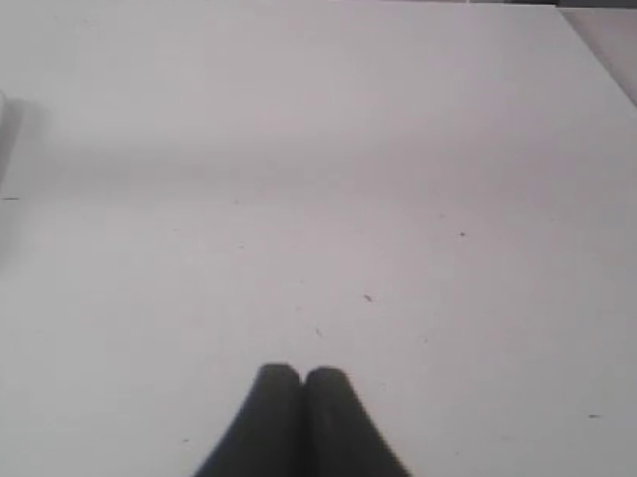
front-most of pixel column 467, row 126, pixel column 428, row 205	pixel column 428, row 205
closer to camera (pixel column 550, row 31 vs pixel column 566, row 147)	pixel column 566, row 147
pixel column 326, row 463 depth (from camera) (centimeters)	8.8
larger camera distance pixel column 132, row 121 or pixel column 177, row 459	pixel column 132, row 121
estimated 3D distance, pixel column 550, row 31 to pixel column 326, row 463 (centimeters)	63.4
